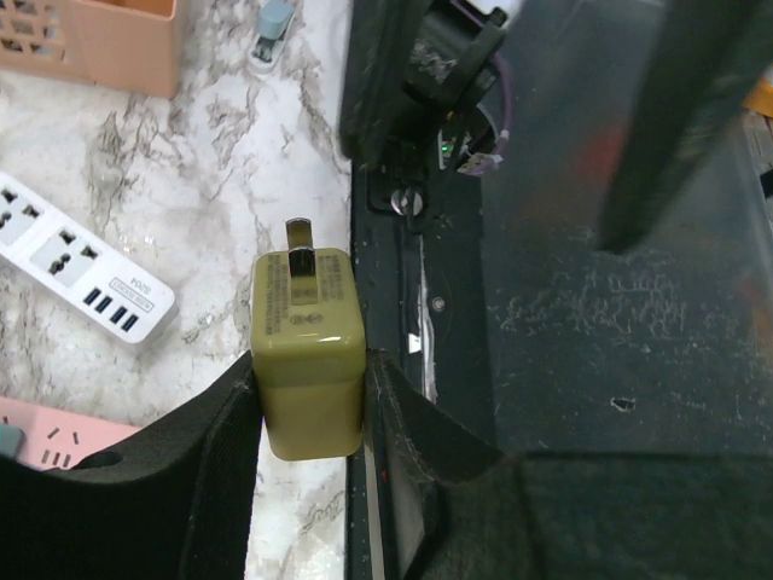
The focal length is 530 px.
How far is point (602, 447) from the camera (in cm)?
45.7
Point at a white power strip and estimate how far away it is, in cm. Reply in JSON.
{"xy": [10, 218], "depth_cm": 35.8}
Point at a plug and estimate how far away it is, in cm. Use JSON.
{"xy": [304, 308], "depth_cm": 12.7}
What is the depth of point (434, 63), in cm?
38.6
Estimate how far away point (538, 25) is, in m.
0.61
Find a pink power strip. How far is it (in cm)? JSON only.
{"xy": [63, 435], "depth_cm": 32.8}
